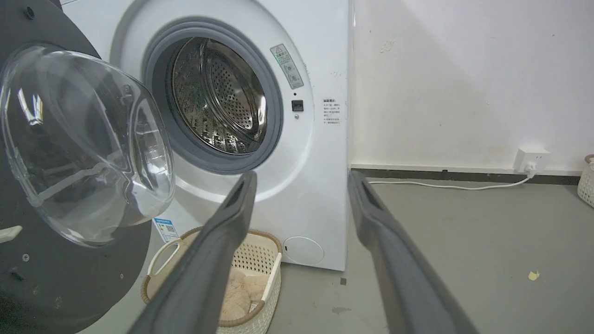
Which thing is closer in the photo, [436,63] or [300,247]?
[300,247]

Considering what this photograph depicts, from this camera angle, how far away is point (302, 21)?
0.360 m

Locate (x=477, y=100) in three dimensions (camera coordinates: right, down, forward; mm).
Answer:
(662, -233, 816)

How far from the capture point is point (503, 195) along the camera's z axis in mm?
864

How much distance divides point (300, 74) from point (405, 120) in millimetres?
656

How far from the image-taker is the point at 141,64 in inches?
19.45

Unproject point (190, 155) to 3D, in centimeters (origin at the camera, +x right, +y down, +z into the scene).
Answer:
(-27.0, -2.3, 58.3)

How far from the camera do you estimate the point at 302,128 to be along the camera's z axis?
465 millimetres

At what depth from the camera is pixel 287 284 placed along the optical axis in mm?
637

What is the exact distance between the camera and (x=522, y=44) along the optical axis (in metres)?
0.706

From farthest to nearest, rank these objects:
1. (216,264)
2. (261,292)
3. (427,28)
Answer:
1. (427,28)
2. (261,292)
3. (216,264)

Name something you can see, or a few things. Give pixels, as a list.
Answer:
- door (70, 273)

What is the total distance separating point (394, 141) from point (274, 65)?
0.709 meters

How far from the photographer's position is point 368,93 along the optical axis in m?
0.897

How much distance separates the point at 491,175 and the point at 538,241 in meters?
0.327

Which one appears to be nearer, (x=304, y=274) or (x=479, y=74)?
(x=304, y=274)

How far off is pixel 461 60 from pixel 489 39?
0.097m

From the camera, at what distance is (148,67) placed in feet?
1.613
